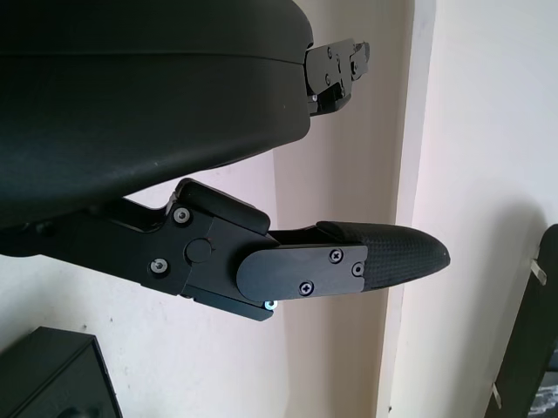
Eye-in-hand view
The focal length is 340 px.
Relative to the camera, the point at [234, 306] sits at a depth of nine centimetres.
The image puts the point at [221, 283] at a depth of eight centimetres.
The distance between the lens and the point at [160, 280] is eight centimetres.
